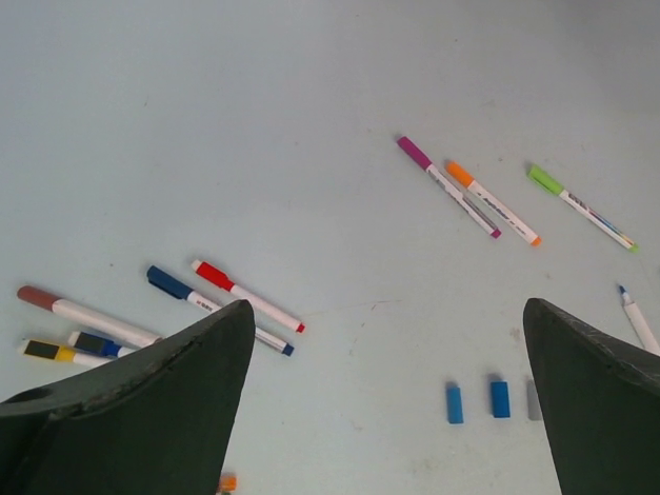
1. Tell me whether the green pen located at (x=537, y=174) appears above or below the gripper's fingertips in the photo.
In the photo, the green pen located at (x=537, y=174) is above the gripper's fingertips.
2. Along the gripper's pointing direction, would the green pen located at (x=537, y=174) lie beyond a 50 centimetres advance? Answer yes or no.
No
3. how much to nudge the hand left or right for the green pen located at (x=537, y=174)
Close to 15.3 centimetres to the right.
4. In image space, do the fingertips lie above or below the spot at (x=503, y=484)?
In the picture, the fingertips are above the spot at (x=503, y=484).
